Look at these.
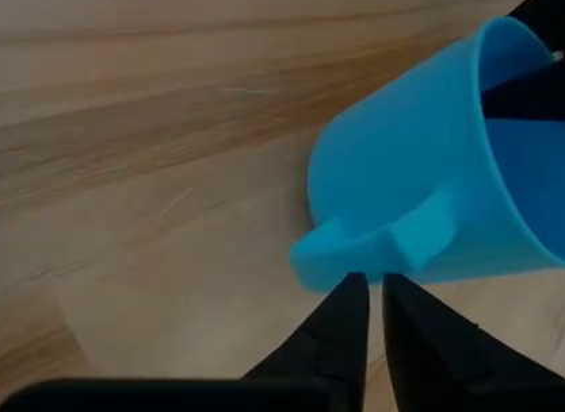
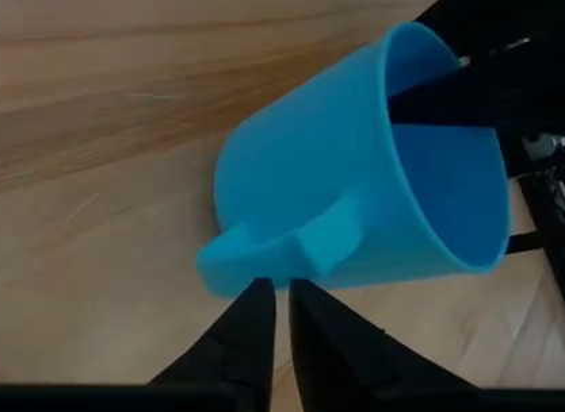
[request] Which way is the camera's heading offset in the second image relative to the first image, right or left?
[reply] right
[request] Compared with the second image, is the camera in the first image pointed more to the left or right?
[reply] left
